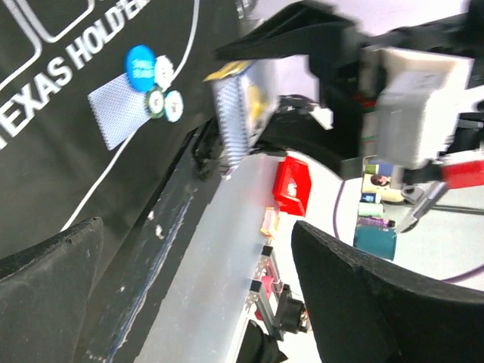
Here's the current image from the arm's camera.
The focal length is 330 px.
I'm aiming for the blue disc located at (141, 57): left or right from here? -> Left
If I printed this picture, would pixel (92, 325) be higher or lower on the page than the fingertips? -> Lower
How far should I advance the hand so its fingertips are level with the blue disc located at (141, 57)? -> 260 mm
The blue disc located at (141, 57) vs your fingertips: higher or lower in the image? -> Higher
